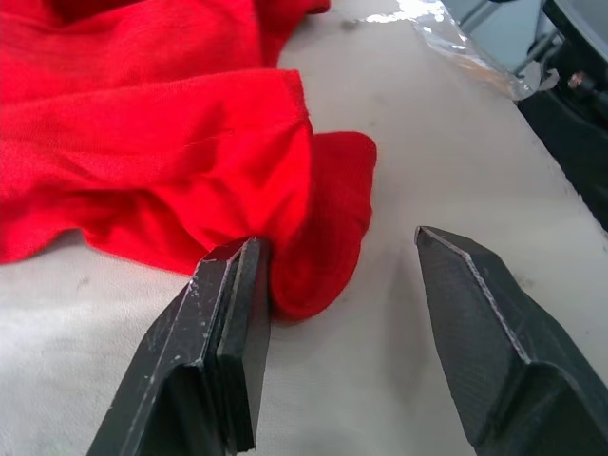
(1) Please tell me whether point <69, 343> or point <237, 66> is farther from the camera.
Solution: point <237, 66>
(2) Find the depth of point <54, 28>.
Solution: 123 millimeters
(3) If I drew a straight line from point <123, 321> to point <117, 253>, how long would it be?
Solution: 18 millimeters
(4) What depth would a depth sensor at the camera report for point <117, 253>?
Solution: 95 millimeters
(5) Camera distance of point <420, 351>?
Solution: 96 millimeters
(6) At what distance from the camera does point <123, 321> appear?
Solution: 97 millimeters
